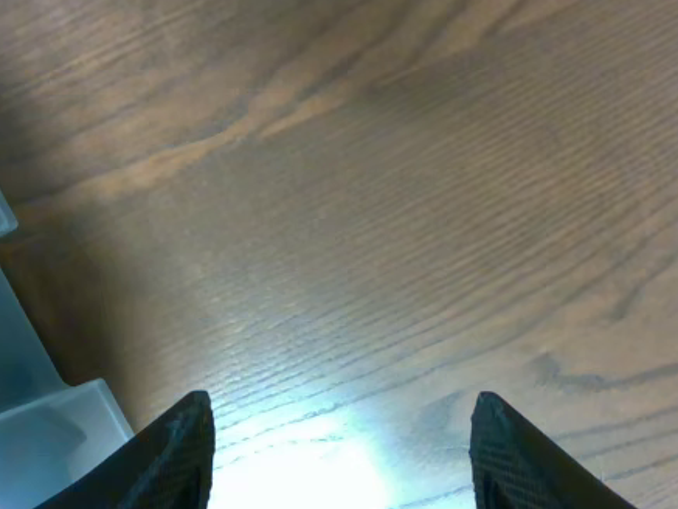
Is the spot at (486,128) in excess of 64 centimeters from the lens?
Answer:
no
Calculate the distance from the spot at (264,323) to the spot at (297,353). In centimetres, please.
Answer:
I get 2.6 centimeters.
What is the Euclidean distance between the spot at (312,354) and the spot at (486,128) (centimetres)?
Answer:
I'd say 16.6 centimeters.
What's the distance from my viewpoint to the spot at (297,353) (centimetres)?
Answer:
It's roughly 29.6 centimeters from the lens.
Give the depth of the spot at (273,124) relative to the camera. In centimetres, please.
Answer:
It's roughly 29.4 centimeters from the lens.
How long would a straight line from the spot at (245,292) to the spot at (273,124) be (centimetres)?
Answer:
Approximately 9.9 centimeters.
